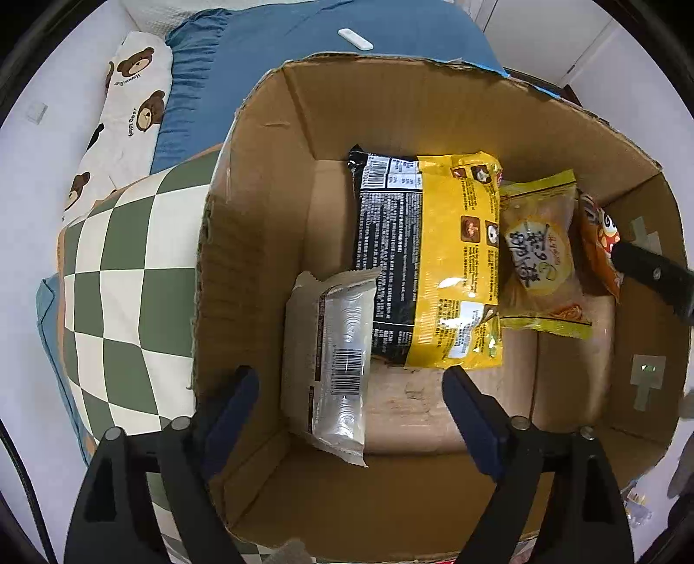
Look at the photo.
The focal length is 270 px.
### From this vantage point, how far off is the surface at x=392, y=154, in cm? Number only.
18.2

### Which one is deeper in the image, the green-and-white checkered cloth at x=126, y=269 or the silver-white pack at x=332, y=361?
green-and-white checkered cloth

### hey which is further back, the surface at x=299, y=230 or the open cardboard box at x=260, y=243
surface at x=299, y=230

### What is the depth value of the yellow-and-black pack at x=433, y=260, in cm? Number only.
15.2

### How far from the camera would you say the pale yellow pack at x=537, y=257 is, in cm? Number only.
14.3

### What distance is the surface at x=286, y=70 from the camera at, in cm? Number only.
10.9

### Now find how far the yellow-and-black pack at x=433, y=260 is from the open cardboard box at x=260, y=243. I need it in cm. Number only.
9.9

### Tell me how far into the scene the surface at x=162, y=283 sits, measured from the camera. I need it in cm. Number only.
19.3

